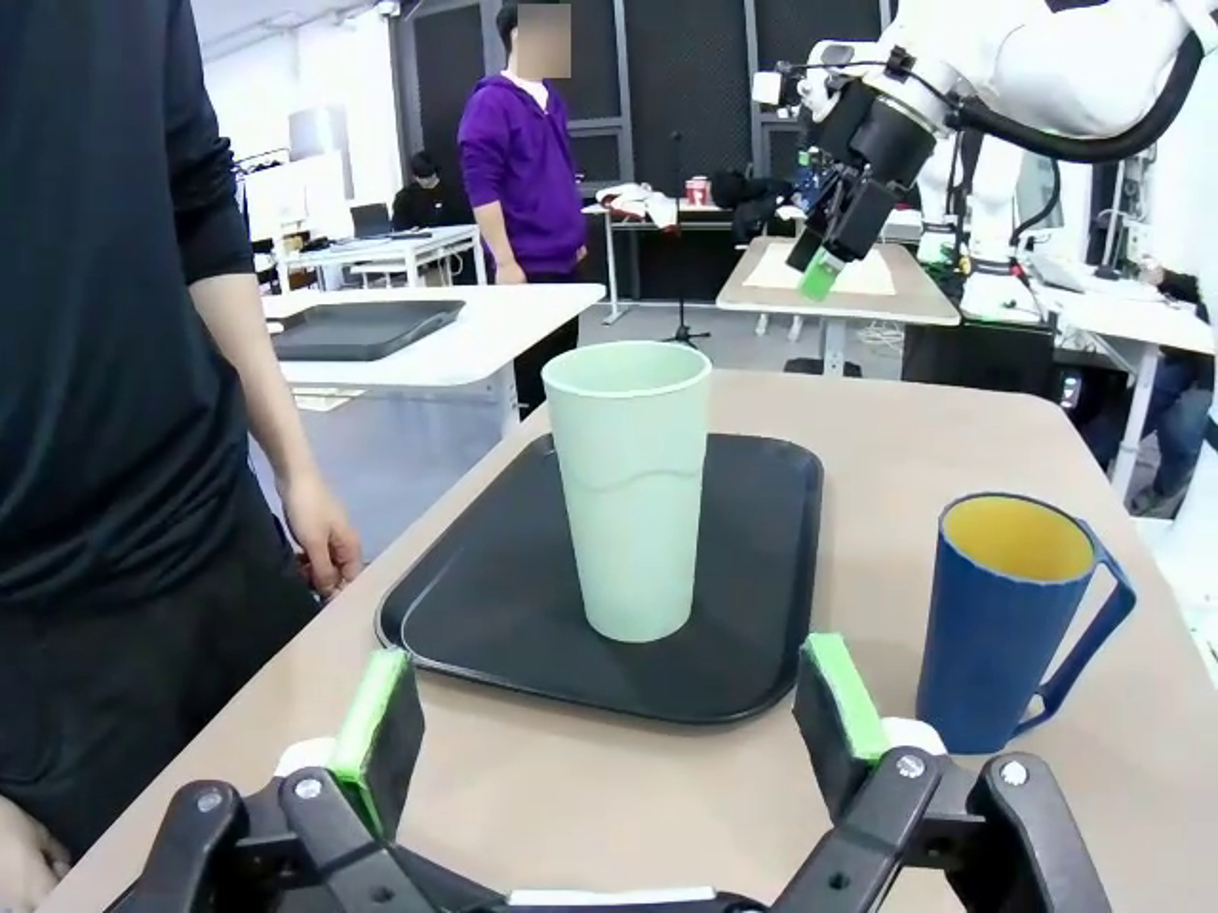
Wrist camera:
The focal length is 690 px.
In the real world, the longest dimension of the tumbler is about 0.175 metres.
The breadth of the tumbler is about 0.073 metres.
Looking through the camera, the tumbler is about 0.343 metres away.
